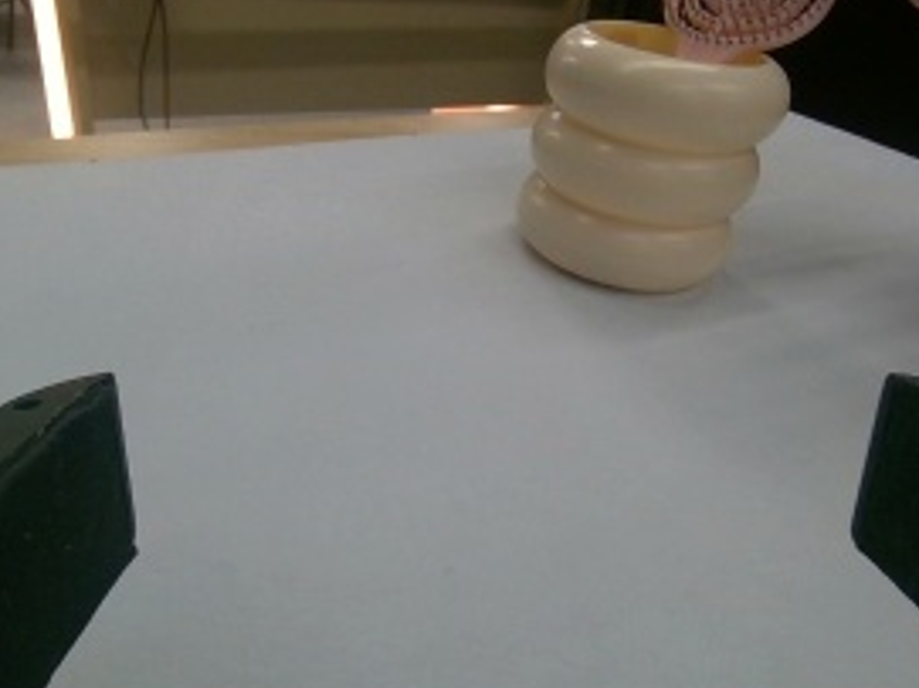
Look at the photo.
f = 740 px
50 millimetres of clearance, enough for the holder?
No.
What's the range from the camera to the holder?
298 millimetres.
